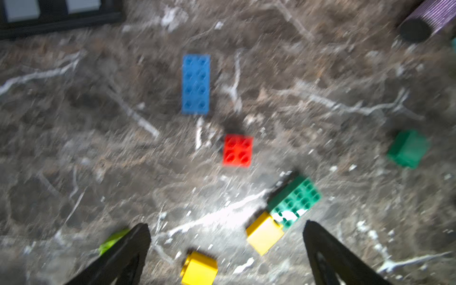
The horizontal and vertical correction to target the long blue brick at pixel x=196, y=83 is 0.033m left and 0.055m up.
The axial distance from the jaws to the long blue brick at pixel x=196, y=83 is 0.139m.
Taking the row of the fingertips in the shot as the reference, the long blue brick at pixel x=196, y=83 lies above it.
